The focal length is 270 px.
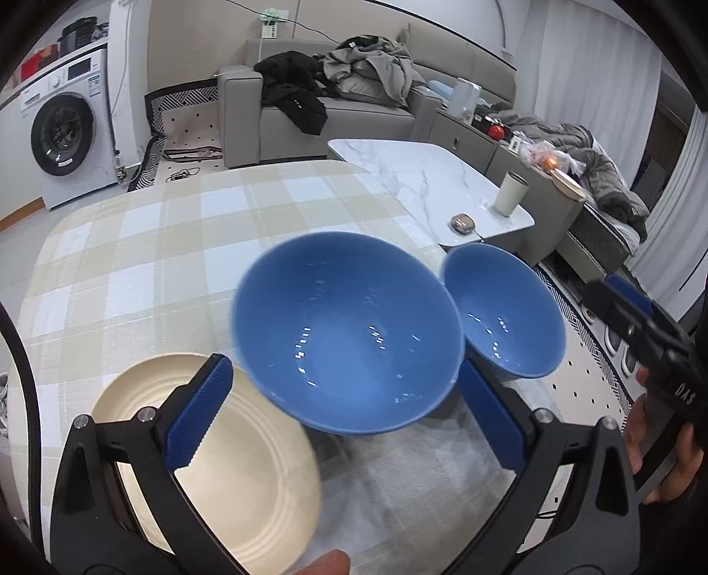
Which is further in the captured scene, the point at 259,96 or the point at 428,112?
the point at 428,112

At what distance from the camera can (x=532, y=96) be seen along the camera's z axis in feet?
8.226

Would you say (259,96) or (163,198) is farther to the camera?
(259,96)

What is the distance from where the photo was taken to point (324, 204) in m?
0.532

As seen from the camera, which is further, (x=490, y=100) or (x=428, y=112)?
(x=490, y=100)

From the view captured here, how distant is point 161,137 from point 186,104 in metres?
0.416

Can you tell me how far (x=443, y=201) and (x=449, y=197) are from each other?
68mm

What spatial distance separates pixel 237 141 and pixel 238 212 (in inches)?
58.95

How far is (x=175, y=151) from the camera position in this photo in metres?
1.854

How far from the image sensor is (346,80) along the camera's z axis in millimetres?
1891

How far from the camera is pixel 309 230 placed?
46.4cm

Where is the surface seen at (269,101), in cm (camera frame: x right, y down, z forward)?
(-49.5, -121.3, 151.4)

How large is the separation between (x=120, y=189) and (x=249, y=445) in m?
2.063

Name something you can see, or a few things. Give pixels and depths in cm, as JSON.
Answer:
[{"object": "checked tablecloth", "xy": [146, 230], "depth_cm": 40.4}, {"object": "cream plate", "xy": [230, 469], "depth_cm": 20.0}]

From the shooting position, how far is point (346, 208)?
535 mm

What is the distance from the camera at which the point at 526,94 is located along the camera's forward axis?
8.506ft

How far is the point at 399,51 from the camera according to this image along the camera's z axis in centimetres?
179.2

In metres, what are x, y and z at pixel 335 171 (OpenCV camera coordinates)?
(-0.017, -0.275, 0.652)
